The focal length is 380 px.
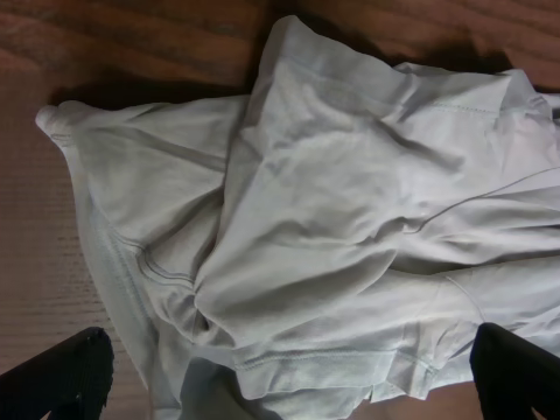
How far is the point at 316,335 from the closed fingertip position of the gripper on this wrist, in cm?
12.7

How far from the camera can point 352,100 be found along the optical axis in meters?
0.183

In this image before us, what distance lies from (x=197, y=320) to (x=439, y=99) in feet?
0.549

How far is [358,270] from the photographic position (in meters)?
0.206

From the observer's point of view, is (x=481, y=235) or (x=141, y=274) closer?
(x=141, y=274)

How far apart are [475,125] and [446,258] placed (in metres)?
0.081

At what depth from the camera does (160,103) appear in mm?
176

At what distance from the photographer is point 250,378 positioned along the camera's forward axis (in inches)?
8.40

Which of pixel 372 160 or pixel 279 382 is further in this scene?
pixel 279 382

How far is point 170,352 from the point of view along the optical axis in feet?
0.666

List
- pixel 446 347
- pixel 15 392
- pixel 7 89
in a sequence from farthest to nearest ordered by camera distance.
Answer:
pixel 446 347
pixel 7 89
pixel 15 392

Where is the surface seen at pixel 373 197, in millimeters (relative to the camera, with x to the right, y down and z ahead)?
(49, -6, 197)

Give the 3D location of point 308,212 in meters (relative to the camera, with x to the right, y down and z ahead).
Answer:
(0.015, 0.001, 0.193)

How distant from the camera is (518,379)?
74 millimetres

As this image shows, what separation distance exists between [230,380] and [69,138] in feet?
0.525

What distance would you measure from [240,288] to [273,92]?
0.098 metres

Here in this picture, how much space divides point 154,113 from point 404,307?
6.87 inches

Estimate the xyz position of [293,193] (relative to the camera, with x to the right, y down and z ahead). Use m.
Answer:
(0.007, -0.008, 0.188)

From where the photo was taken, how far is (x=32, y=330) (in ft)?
0.649

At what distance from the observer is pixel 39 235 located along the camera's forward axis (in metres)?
0.186

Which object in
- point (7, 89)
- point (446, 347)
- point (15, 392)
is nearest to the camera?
point (15, 392)

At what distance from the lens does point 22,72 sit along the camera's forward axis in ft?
0.543

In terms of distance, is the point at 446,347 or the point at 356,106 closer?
the point at 356,106

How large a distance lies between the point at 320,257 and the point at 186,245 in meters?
0.069

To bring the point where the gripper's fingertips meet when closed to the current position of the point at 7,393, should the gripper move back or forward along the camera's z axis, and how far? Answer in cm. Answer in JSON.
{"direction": "back", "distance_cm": 2.9}

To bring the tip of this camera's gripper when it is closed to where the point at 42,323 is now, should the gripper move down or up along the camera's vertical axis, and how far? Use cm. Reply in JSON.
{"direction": "down", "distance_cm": 2.6}

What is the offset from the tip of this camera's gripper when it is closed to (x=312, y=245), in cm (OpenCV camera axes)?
(1.6, -1.5, 10.1)
